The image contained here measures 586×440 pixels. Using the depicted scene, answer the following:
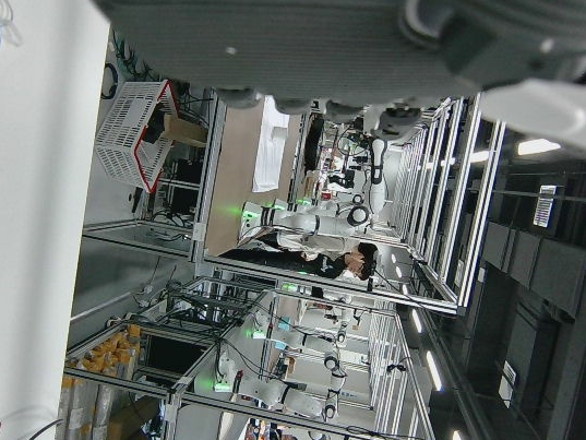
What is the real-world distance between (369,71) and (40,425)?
46.98 inches

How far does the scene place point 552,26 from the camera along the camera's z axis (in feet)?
0.254

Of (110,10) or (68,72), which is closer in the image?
(110,10)

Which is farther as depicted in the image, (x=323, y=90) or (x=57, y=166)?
(x=57, y=166)

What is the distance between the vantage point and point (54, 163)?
98.5cm

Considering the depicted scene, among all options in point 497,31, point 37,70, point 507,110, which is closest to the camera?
point 497,31

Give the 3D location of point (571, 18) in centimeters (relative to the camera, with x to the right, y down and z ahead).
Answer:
(4.2, -3.1, 7.6)

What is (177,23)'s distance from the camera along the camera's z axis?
10.0cm

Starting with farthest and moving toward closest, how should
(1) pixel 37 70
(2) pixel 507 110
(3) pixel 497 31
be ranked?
(1) pixel 37 70, (2) pixel 507 110, (3) pixel 497 31

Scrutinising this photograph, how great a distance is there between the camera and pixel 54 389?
1079mm

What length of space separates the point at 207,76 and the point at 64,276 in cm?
105.1

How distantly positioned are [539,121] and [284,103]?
0.072m

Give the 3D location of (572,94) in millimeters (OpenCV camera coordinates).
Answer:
(55, -25, 98)

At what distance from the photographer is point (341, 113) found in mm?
181

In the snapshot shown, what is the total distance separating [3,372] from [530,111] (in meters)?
1.104

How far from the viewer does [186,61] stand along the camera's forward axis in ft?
0.368

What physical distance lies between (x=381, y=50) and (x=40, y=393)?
116.2cm

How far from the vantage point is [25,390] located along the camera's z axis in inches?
39.99

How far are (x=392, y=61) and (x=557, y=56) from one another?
30 mm

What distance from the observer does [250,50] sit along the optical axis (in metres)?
0.104

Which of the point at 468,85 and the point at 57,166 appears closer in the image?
the point at 468,85

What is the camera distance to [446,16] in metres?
0.087

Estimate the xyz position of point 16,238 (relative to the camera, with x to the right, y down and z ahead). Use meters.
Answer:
(-0.519, 0.035, 0.952)
